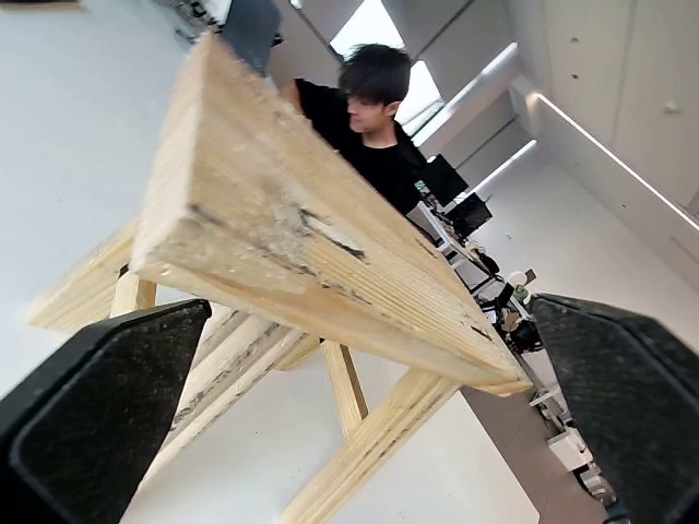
<question>Tell me how far into the scene the spot at pixel (636,320) sits, measured from the camera.</question>
<answer>64 mm</answer>
<question>Tell me how far into the scene the spot at pixel (140,419) sits, measured from the camera.</question>
<answer>70 mm</answer>
<question>Which is nearer to us in this shot, the spot at pixel (393,104) or the spot at pixel (157,329)?</question>
<answer>The spot at pixel (157,329)</answer>
